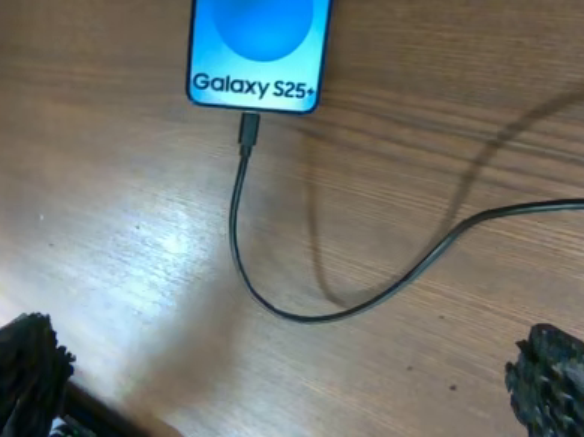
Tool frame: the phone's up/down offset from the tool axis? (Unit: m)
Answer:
up: 0.035 meters
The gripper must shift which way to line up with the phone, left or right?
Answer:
left
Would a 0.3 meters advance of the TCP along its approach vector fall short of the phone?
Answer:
no
